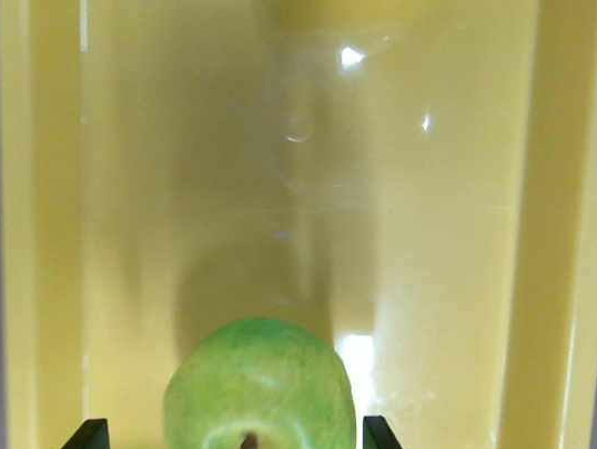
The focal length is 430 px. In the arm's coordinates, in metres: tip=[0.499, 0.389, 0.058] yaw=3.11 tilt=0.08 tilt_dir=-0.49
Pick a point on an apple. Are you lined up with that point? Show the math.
Apple: at (260, 413)
Spot straight below the gripper: (236, 425)
Error right in the image ≈ 0.011 m
Error up in the image ≈ 0.012 m
Image right, in the arm's axes = (cos(yaw), sin(yaw)) = (cos(3.11), sin(3.11)) = (-1.000, 0.032)
Image up, in the arm's axes = (-sin(yaw), cos(yaw)) = (-0.032, -1.000)
Move = error right × image right + error up × image up = 0.011 × (-1.000, 0.032) + 0.012 × (-0.032, -1.000) = (-0.011, -0.012) m
Target = tip + move = (0.499, 0.389) + (-0.011, -0.012) = (0.488, 0.377) m
Distance to move = √((-0.011)² + (-0.012)²) = 0.016 m
Lined up (within 0.02 m)? 0.016 < 0.02, so yes
